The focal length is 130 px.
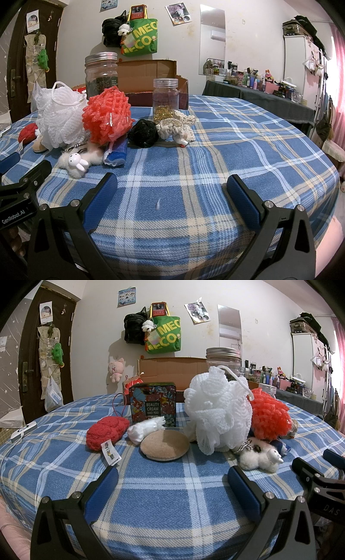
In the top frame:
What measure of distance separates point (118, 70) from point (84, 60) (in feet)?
3.73

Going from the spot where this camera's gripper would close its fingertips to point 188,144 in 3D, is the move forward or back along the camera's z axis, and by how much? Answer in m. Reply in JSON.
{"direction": "forward", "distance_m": 0.041}

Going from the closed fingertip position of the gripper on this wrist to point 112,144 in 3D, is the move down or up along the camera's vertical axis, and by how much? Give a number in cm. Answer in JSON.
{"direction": "up", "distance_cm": 2.9}

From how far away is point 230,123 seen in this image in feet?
0.77

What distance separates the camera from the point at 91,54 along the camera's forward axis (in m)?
1.05

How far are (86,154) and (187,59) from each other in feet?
4.53

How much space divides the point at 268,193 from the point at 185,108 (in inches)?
10.29

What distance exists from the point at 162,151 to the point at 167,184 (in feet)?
0.17

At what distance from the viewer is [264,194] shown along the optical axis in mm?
91

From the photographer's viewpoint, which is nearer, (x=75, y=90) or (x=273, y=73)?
(x=75, y=90)

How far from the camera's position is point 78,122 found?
0.425 feet

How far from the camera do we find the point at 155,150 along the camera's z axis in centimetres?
15.7

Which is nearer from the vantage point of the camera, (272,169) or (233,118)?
(272,169)

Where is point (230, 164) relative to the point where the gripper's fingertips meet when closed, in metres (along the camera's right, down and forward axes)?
(0.062, -0.007, 0.001)

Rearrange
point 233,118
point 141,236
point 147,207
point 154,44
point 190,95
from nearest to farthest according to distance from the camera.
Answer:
1. point 141,236
2. point 147,207
3. point 233,118
4. point 190,95
5. point 154,44

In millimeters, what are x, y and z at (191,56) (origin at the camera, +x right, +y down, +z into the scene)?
(206, -835, 1182)

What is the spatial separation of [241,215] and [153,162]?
0.316ft

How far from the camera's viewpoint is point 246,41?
42.61 inches

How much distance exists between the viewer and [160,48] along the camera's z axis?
112.6 cm

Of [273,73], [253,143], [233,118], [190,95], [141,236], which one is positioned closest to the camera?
[141,236]

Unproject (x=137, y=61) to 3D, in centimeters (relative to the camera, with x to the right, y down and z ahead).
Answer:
(-13.9, -30.8, 46.6)

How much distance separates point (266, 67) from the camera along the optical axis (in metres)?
1.22

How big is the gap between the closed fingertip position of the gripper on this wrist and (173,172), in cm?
0.8

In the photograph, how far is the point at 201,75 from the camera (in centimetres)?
128.6

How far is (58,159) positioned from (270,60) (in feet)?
6.82

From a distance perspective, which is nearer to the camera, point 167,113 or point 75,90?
point 167,113

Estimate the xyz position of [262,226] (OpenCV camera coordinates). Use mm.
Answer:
(47, 46, 45)
